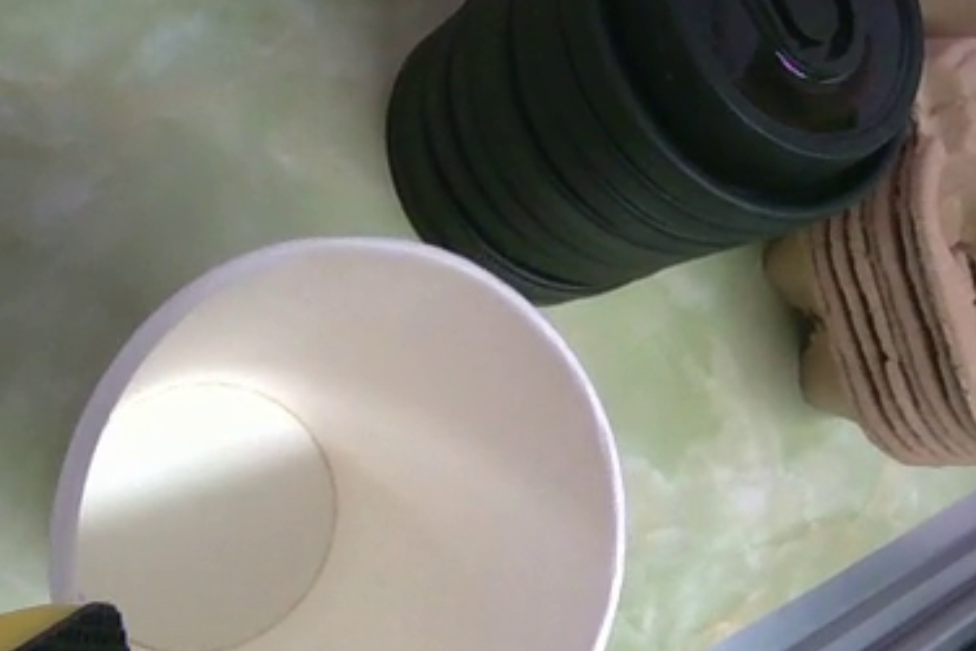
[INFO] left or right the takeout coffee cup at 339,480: Left
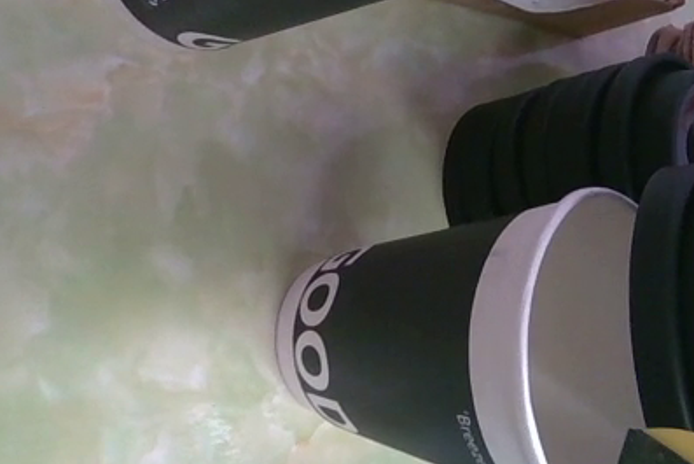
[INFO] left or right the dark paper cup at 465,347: Right
